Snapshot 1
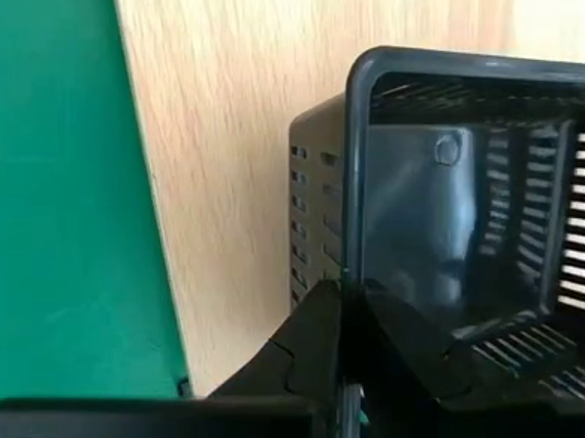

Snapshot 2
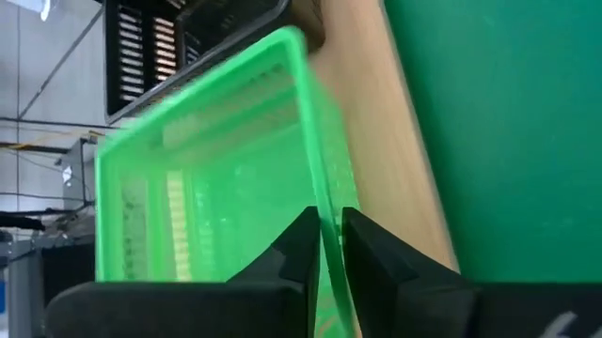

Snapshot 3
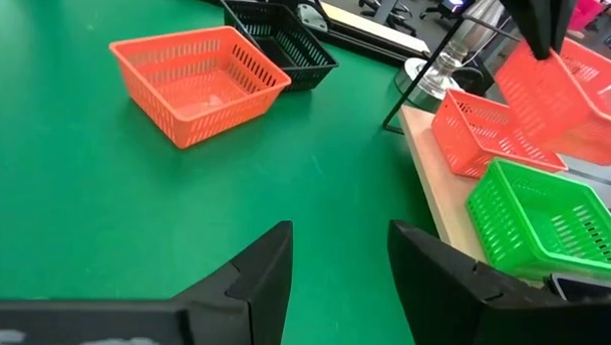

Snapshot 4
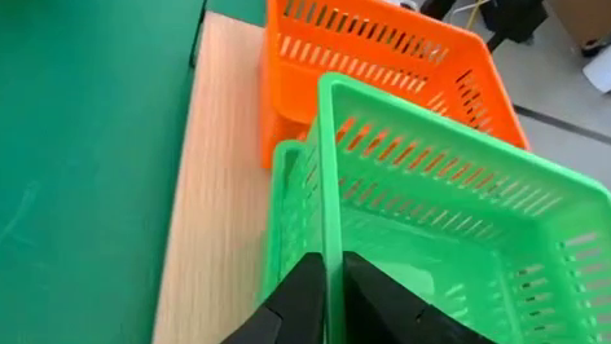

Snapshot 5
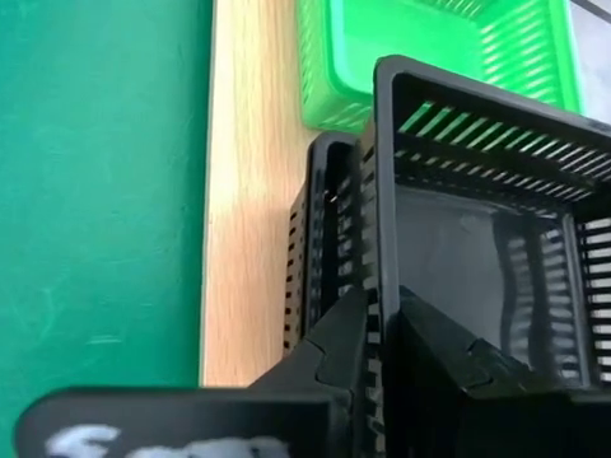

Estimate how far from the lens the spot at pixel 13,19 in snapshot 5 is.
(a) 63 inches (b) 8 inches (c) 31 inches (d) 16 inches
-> (b)
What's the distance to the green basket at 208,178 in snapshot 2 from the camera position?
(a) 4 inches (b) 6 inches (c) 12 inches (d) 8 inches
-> (d)
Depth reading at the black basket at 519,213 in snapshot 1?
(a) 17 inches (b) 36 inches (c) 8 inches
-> (c)
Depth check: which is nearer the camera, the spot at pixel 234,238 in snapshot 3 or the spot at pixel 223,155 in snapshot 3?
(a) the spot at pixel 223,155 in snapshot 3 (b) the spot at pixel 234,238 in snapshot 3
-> (b)
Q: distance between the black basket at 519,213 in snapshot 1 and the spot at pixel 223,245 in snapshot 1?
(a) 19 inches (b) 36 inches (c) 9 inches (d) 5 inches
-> (d)
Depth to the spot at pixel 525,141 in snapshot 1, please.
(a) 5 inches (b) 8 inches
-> (b)
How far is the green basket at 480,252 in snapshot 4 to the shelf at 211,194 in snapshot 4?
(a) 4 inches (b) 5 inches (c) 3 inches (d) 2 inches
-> (b)
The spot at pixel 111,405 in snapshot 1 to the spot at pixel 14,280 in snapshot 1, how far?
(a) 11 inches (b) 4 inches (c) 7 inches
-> (c)
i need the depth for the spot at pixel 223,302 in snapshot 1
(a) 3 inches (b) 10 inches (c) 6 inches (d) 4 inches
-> (c)
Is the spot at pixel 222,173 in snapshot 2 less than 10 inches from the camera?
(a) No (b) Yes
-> (b)
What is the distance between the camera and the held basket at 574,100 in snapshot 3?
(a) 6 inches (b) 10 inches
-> (b)
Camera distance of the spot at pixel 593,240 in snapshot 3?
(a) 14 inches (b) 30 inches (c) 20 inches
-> (a)
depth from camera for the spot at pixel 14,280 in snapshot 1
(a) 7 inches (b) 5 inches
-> (a)
